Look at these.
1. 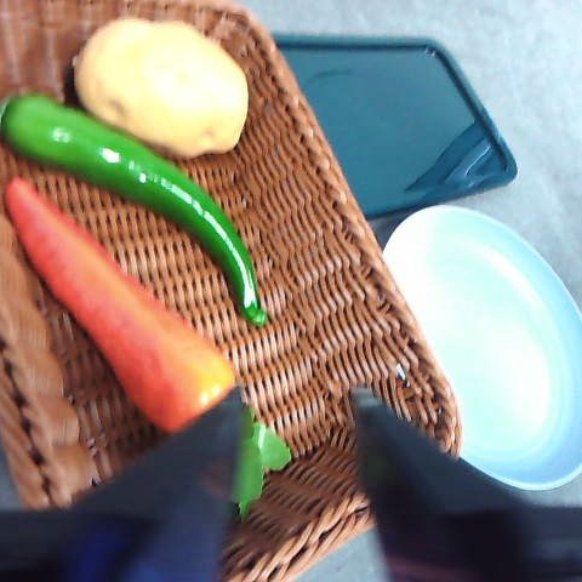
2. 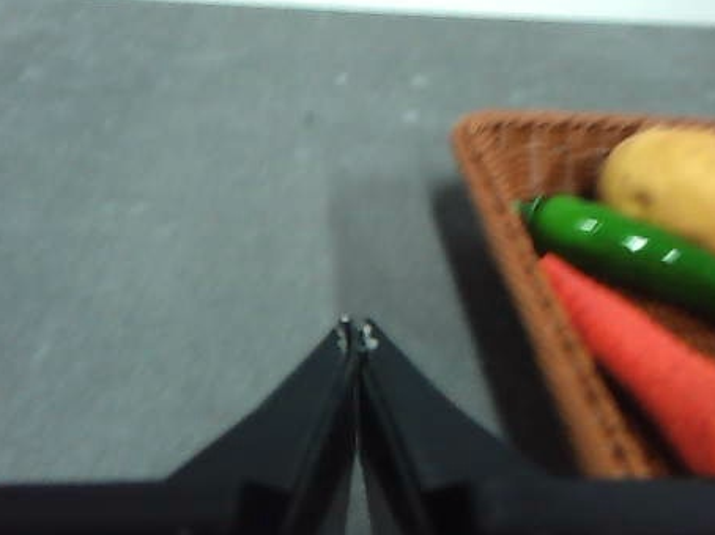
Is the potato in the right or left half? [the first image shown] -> Left
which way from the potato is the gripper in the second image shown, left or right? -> Left
